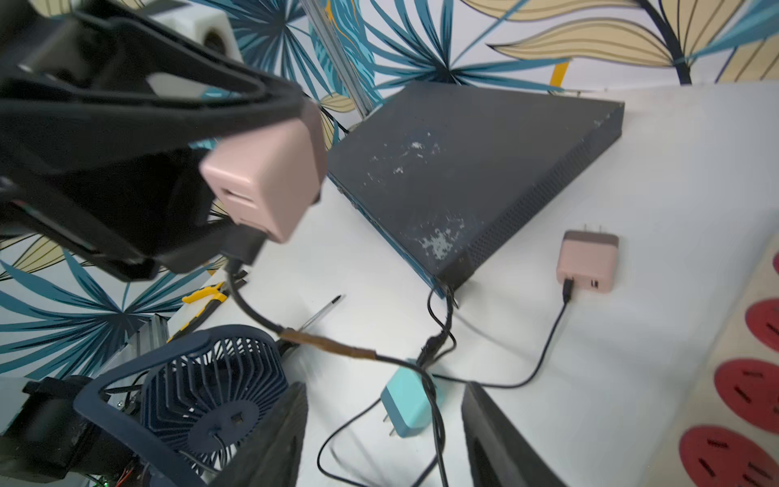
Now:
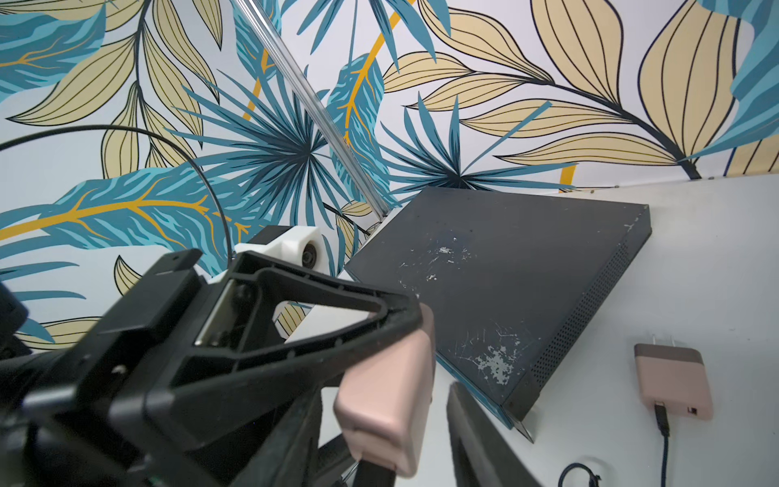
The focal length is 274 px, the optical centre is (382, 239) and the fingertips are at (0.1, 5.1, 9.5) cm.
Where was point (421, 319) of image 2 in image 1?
[300, 108]
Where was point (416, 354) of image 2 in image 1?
[289, 139]
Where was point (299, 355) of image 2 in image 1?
[155, 107]
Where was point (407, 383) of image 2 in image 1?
[273, 159]
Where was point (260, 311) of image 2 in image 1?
[122, 69]
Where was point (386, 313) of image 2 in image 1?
[264, 95]
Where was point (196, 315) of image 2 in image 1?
[23, 42]
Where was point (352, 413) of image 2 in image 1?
[215, 172]
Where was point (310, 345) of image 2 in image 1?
[171, 103]
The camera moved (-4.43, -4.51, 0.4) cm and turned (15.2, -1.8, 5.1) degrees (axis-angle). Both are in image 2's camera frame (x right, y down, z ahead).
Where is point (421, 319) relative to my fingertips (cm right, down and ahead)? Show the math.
Same point in image 1: (300, 108)
Lens distortion: small, but non-square pixels can throw off triangulation
Estimated depth ≈ 10.2 cm
Right of the camera ≈ 1.4 cm
Down from the camera ≈ 2.8 cm
From the fingertips = (right, down, depth) − fingertips = (1.4, 2.8, 10.2) − (0.1, 5.1, 9.5) = (1.3, -2.3, 0.7) cm
Between the fingers? no
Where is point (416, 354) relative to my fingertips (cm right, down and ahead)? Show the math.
Same point in image 1: (289, 139)
Lens distortion: small, but non-square pixels can throw off triangulation
Estimated depth ≈ 9.4 cm
Right of the camera ≈ 1.1 cm
Down from the camera ≈ 3.7 cm
From the fingertips = (right, down, depth) − fingertips = (1.1, 3.7, 9.4) − (0.1, 5.1, 9.5) = (1.0, -1.4, -0.1) cm
Between the fingers? maybe
